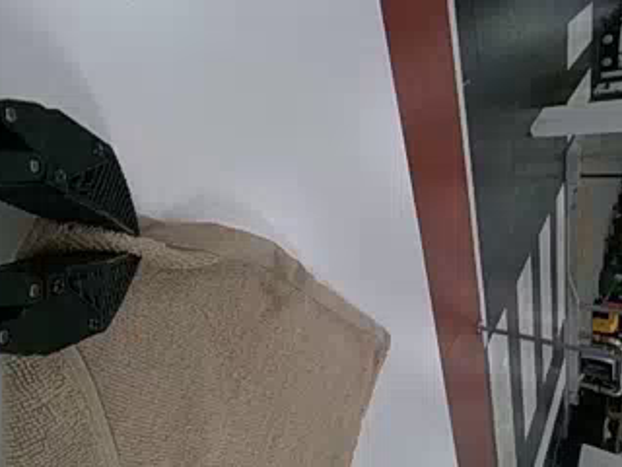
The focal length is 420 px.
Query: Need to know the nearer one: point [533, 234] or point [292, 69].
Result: point [292, 69]
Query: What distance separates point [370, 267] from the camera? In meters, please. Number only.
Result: 0.38
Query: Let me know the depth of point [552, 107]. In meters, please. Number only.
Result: 4.48
